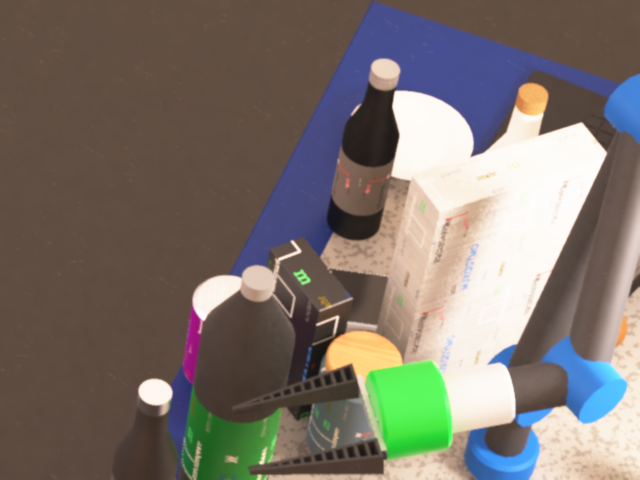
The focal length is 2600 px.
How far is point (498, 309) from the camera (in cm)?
267.2
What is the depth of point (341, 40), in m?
4.11
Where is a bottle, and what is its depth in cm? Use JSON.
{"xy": [366, 158], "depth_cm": 276.2}
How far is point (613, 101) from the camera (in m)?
2.35
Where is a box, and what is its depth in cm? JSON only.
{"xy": [483, 247], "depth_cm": 257.4}
